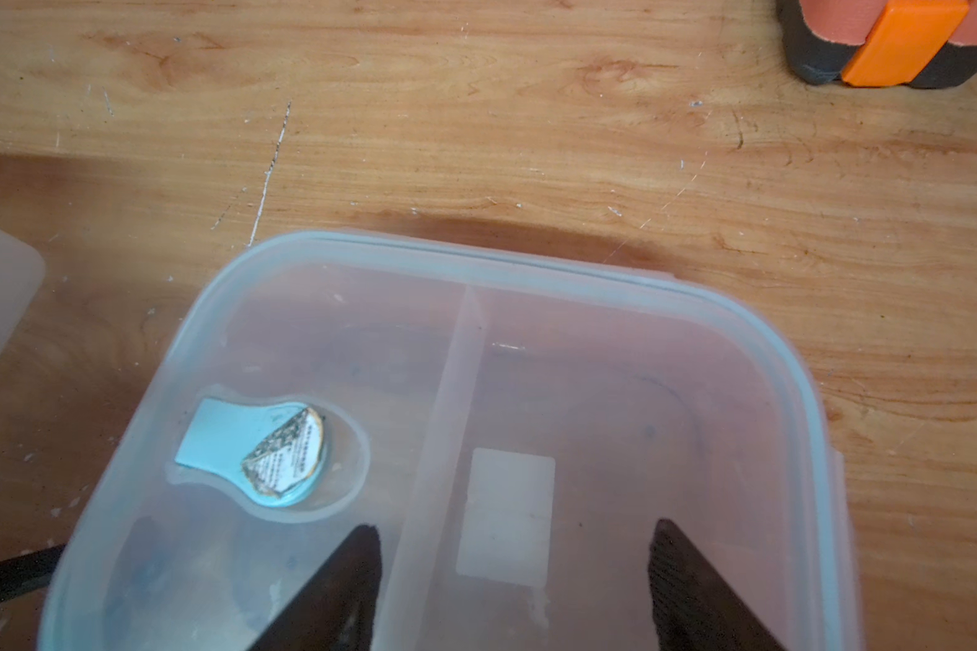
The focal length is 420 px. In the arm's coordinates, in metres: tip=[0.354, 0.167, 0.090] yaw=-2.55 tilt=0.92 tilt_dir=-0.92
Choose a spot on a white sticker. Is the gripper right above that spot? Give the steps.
White sticker: pixel (509, 489)
Spot straight below the gripper: (534, 537)
Offset right in the picture ≈ -0.010 m
Offset up in the picture ≈ 0.016 m
Picture right, in the arm's axes = (cos(yaw), sin(yaw)) = (cos(-2.55), sin(-2.55)) = (-0.830, -0.558)
Picture up, in the arm's axes = (-sin(yaw), cos(yaw)) = (0.558, -0.830)
Move = offset right × picture right + offset up × picture up = -0.010 × (-0.830, -0.558) + 0.016 × (0.558, -0.830) = (0.017, -0.008) m
Target = tip + move = (0.354, 0.167) + (0.017, -0.008) = (0.371, 0.159) m
Length of the move = √(0.017² + (-0.008)²) = 0.019 m
Lined up (within 0.02 m)? 0.019 < 0.02, so yes
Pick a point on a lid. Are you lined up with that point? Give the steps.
Lid: pixel (493, 403)
Spot straight below the gripper: (534, 537)
Offset right in the picture ≈ -0.018 m
Offset up in the picture ≈ 0.049 m
Picture right, in the arm's axes = (cos(yaw), sin(yaw)) = (cos(-2.55), sin(-2.55)) = (-0.830, -0.558)
Picture up, in the arm's axes = (-sin(yaw), cos(yaw)) = (0.558, -0.830)
Move = offset right × picture right + offset up × picture up = -0.018 × (-0.830, -0.558) + 0.049 × (0.558, -0.830) = (0.042, -0.031) m
Target = tip + move = (0.354, 0.167) + (0.042, -0.031) = (0.396, 0.136) m
Length of the move = √(0.042² + (-0.031)²) = 0.052 m
Lined up (within 0.02 m)? 0.052 ≥ 0.02, so no
